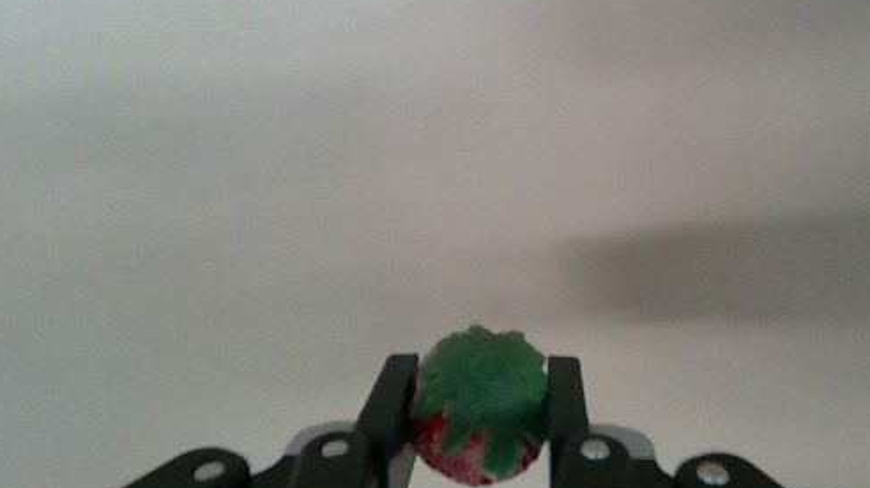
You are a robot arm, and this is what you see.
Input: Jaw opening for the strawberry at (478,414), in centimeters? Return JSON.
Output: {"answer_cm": 2.6}
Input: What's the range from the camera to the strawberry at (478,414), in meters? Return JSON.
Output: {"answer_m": 0.130}
